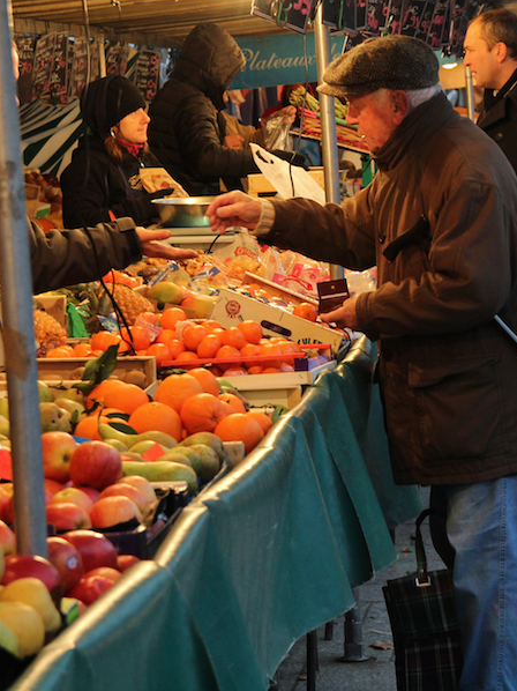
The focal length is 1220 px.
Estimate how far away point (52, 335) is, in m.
4.664
